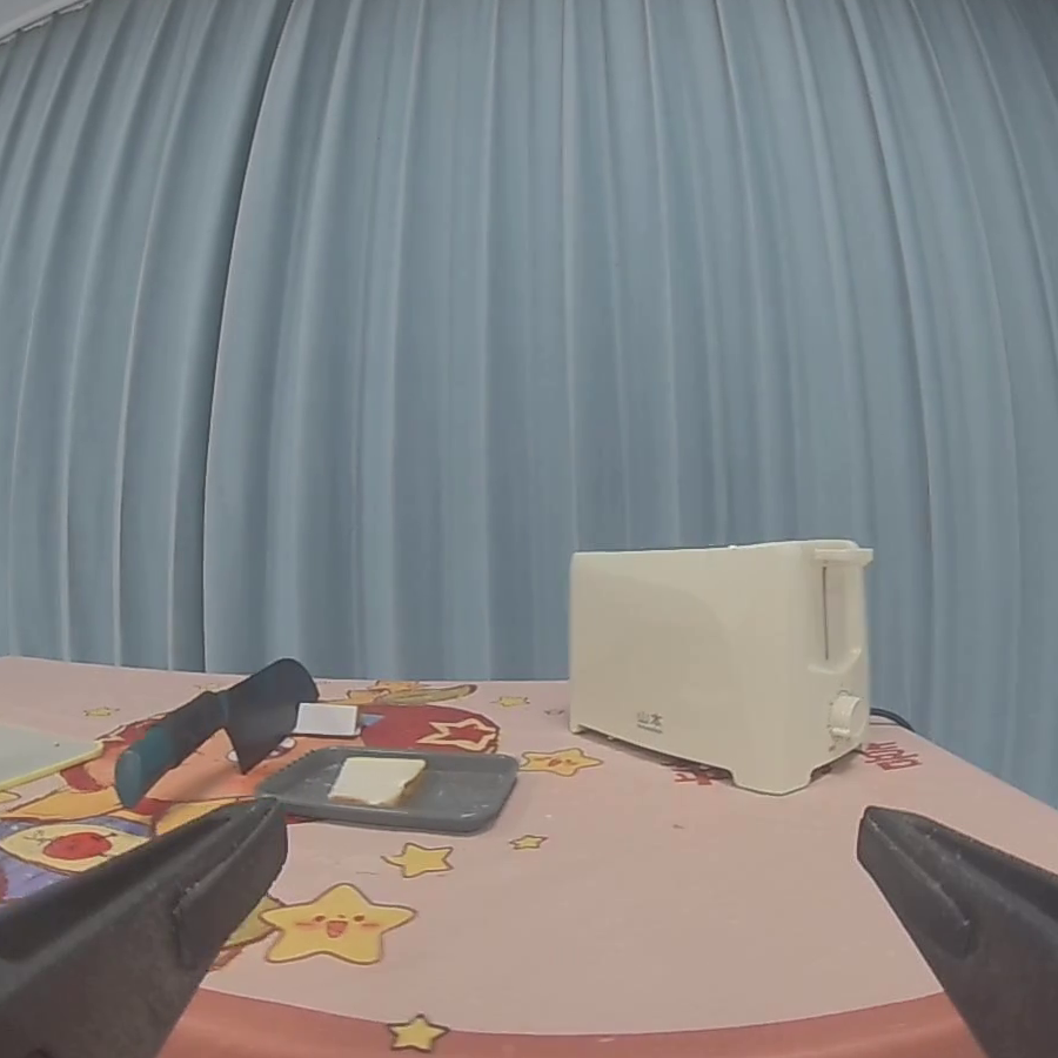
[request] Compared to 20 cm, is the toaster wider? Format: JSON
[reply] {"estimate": false}
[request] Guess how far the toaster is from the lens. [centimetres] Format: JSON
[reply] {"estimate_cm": 39.4}
